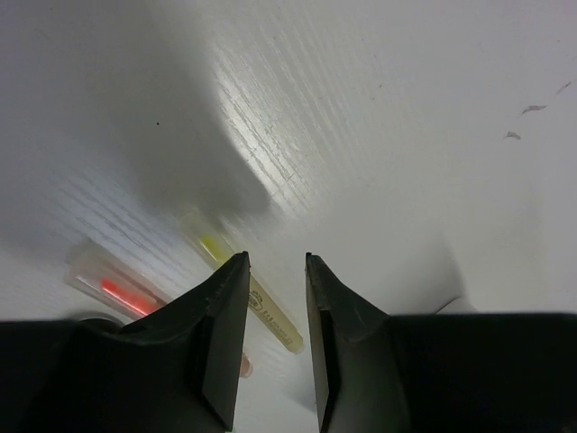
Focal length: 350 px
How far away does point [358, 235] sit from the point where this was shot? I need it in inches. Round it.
Its depth is about 8 inches.

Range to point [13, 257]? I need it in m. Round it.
Depth: 0.13 meters.

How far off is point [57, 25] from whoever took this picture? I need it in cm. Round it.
Maybe 10 centimeters.

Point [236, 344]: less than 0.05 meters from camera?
No.

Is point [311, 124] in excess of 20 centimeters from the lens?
No.

